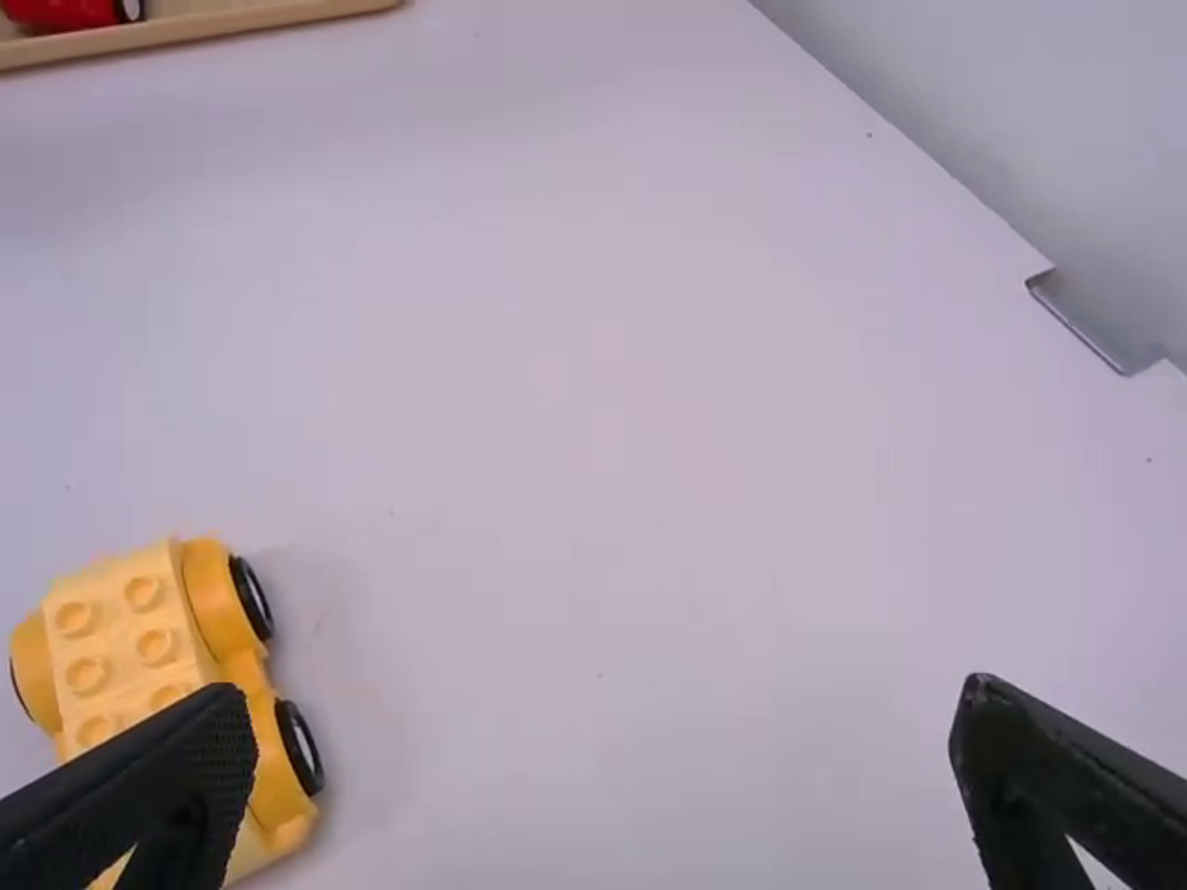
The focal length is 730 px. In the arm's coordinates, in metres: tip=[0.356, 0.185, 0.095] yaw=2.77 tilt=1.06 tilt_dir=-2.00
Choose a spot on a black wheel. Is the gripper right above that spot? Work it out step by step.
Black wheel: pixel (293, 731)
Spot straight below the gripper: (551, 842)
Error right in the picture ≈ -0.070 m
Error up in the picture ≈ 0.022 m
Picture right, in the arm's axes = (cos(yaw), sin(yaw)) = (cos(2.77), sin(2.77)) = (-0.932, 0.363)
Picture up, in the arm's axes = (-sin(yaw), cos(yaw)) = (-0.363, -0.932)
Move = error right · picture right + error up · picture up = -0.070 · (-0.932, 0.363) + 0.022 · (-0.363, -0.932) = (0.057, -0.046) m
New position = tip + move = (0.356, 0.185) + (0.057, -0.046) = (0.413, 0.139) m
Distance to move = √(0.057² + (-0.046)²) = 0.073 m
Lined up (within 0.02 m)? 0.073 ≥ 0.02, so no
